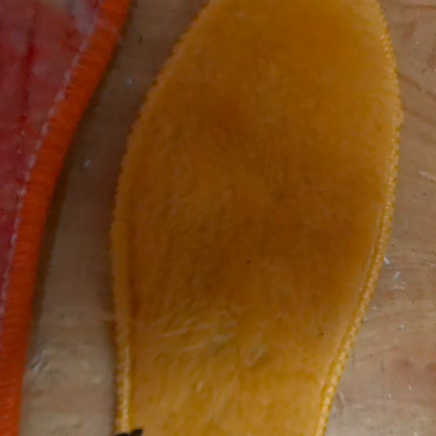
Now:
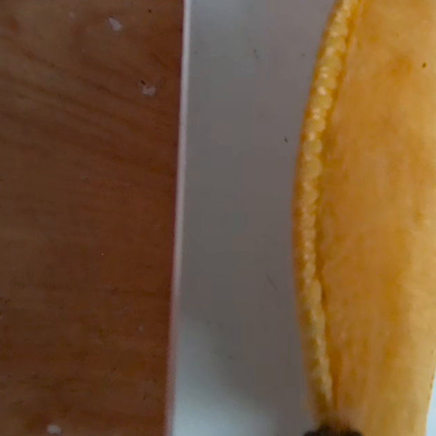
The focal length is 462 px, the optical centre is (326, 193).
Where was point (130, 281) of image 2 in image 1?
out of view
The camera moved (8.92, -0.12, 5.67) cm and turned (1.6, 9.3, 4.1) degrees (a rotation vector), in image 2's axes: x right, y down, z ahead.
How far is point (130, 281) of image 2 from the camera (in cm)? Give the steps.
Same point in image 1: out of view, so can't triangulate
Estimated depth ≈ 12.3 cm
